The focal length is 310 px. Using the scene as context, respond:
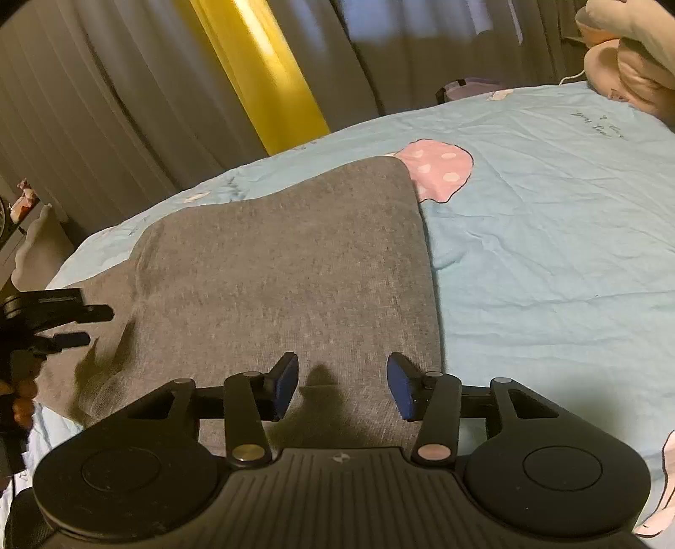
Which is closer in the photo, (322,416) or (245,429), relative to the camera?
(245,429)

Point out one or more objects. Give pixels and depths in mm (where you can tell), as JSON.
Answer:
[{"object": "sheet", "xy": [548, 236], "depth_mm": 207}, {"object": "pants", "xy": [287, 262], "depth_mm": 219}, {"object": "yellow strip", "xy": [262, 71], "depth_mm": 886}, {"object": "plush toy", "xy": [628, 63]}]

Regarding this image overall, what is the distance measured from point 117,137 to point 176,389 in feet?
4.622

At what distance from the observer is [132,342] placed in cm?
22.2

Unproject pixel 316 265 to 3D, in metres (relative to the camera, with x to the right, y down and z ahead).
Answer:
(-0.019, -0.014, 0.208)

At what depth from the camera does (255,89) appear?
3.076 feet

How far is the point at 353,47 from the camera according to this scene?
2.735ft

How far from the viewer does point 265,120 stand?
103.2 cm

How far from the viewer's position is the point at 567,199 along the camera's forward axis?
0.221m

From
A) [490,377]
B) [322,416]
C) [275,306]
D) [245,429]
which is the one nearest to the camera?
[245,429]

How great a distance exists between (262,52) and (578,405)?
47.40 inches

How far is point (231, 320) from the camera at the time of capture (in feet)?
0.668

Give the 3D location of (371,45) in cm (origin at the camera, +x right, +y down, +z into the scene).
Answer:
(9.1, -83.4, 83.9)

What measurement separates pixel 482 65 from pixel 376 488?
132.6 centimetres

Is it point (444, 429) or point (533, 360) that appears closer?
point (444, 429)

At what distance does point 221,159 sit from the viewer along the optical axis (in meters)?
1.113

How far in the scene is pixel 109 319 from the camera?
22.5cm

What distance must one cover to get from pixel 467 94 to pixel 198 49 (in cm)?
98.4
